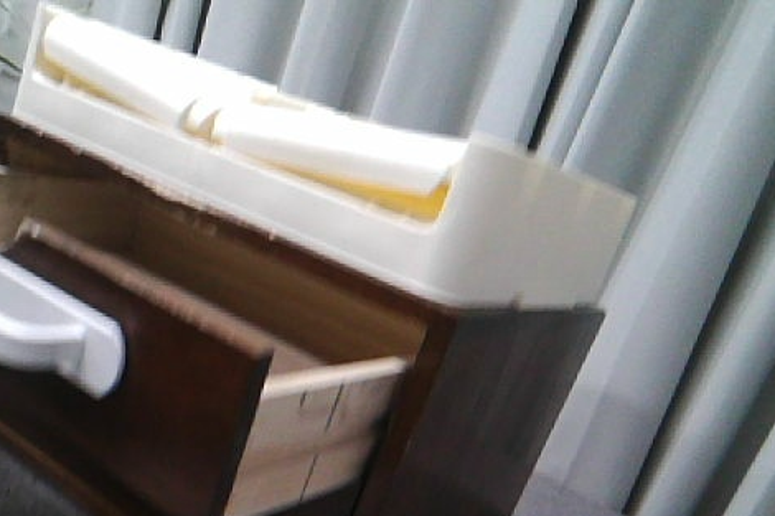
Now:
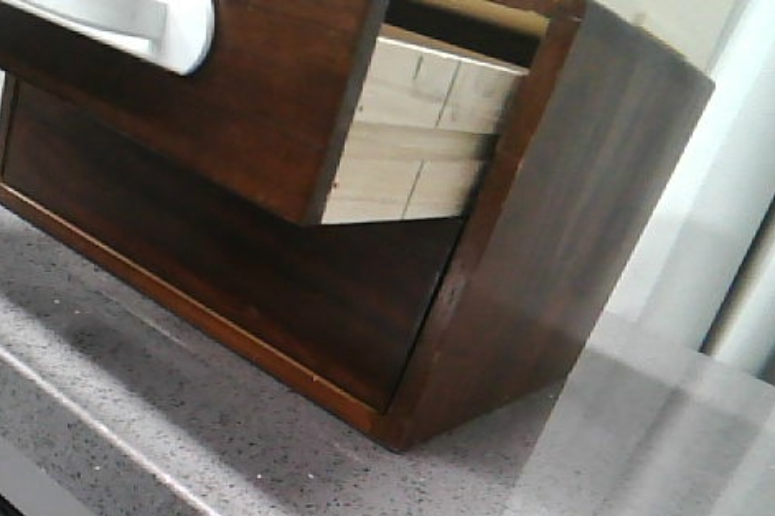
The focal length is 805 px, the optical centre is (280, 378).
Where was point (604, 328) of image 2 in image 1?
[530, 497]
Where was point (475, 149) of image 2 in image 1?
[368, 428]
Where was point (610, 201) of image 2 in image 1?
[509, 430]
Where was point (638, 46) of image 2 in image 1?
[517, 322]
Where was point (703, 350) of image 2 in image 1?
[627, 507]
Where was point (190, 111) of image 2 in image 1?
[106, 419]
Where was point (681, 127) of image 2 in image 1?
[574, 354]
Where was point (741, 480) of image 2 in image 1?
out of view
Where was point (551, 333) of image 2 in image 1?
out of view
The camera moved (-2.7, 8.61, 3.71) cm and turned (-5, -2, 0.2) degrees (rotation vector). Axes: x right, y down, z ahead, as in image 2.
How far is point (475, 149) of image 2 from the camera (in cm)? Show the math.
In image 1: (368, 428)
Lens distortion: small
Without the rotation = (368, 428) rotated by (5, 2, -0.2) degrees = (396, 357)
Shift in y = 357 - 149 = 208 px
Pixels from centre = 357 - 378 = -21 px
Depth = (focal length * move down - pixels from centre * move ahead) / shift = (805 * 8.61 - (-21) * 3.71) / 208 = (6931.05 - (-77.91)) / 208 = 7008.96 / 208 = 33.7 cm
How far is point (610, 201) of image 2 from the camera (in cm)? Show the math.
In image 1: (509, 430)
Lens distortion: small
Without the rotation = (509, 430) rotated by (5, 2, -0.2) degrees = (539, 359)
Shift in y = 359 - 201 = 158 px
Pixels from centre = 359 - 378 = -19 px
Depth = (focal length * move down - pixels from centre * move ahead) / shift = (805 * 8.61 - (-19) * 3.71) / 158 = (6931.05 - (-70.49)) / 158 = 7001.54 / 158 = 44.3 cm
